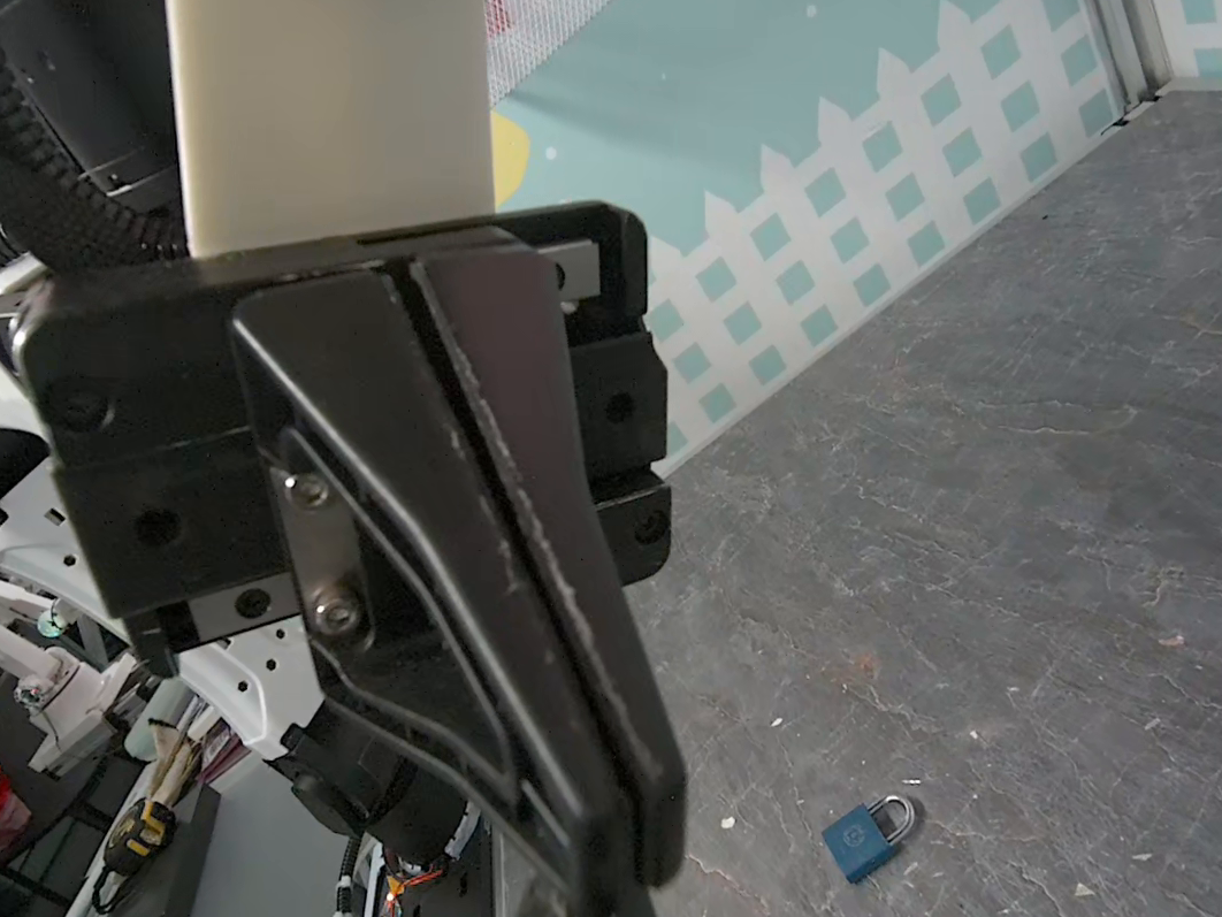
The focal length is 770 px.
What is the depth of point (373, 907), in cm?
54.4
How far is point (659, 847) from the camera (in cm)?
7.1
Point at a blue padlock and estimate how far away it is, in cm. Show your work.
Pixel: (869, 837)
Edge pixels: (835, 861), (914, 801)
Size in pixels = √((914 − 835)² + (861 − 801)²) = 99 px
Real size ≈ 4.6 cm
Depth = focal length × real size / size in pixels = 770 × 4.6 / 99 = 35.8 cm
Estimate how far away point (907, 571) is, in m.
0.457
